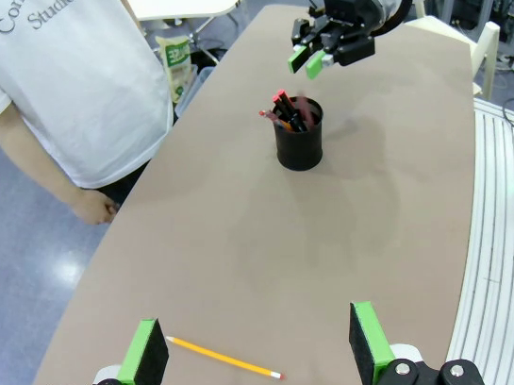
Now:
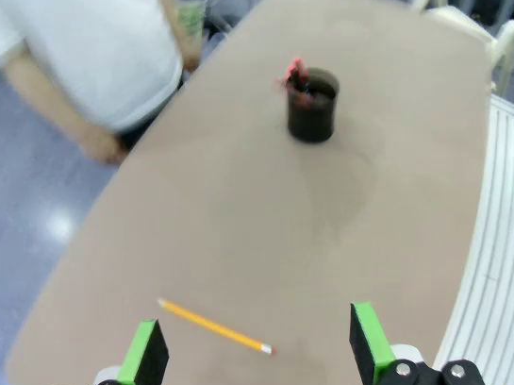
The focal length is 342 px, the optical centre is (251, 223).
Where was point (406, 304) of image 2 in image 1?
[408, 317]
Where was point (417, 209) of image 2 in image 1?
[410, 223]
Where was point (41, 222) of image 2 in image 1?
[47, 267]
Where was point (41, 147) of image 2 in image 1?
[41, 193]
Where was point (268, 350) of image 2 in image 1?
[277, 375]
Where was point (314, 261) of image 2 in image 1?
[314, 285]
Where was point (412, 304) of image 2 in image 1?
[414, 316]
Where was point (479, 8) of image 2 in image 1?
[458, 13]
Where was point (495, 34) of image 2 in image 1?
[476, 37]
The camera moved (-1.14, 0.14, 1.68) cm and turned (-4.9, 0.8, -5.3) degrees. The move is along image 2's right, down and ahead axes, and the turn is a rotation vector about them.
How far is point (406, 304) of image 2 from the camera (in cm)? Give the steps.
Same point in image 1: (408, 317)
Lens distortion: too large to triangulate
Depth by eye ~ 44.4 cm
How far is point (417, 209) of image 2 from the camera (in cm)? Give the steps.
Same point in image 1: (410, 223)
Lens distortion: too large to triangulate
Depth by eye ~ 49.7 cm
